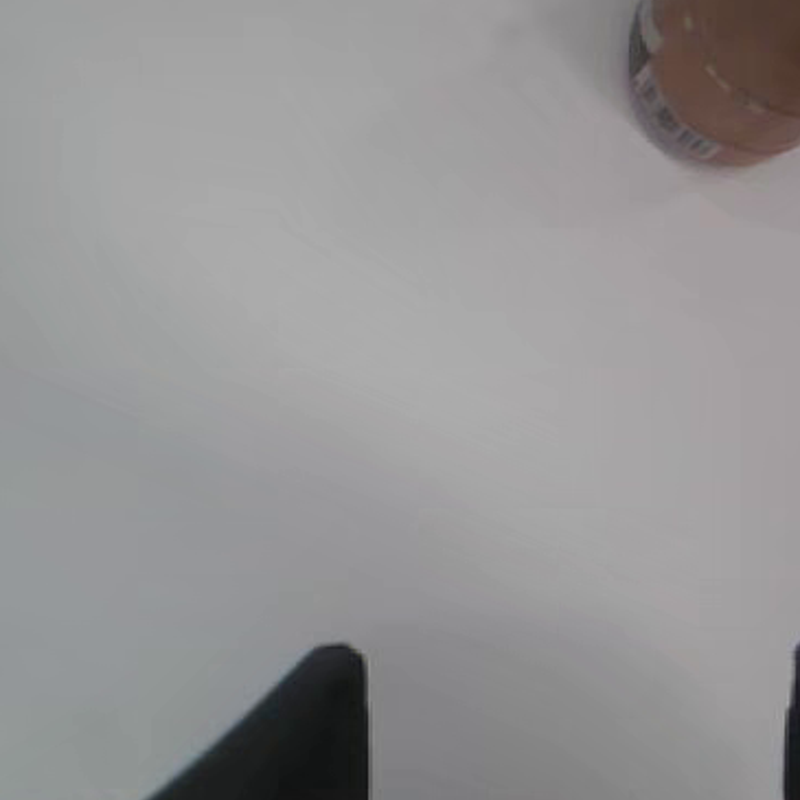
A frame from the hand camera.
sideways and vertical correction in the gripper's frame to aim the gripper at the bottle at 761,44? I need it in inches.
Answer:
1.5 inches to the right / 2.7 inches up
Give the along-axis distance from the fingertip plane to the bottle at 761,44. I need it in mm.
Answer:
around 141 millimeters
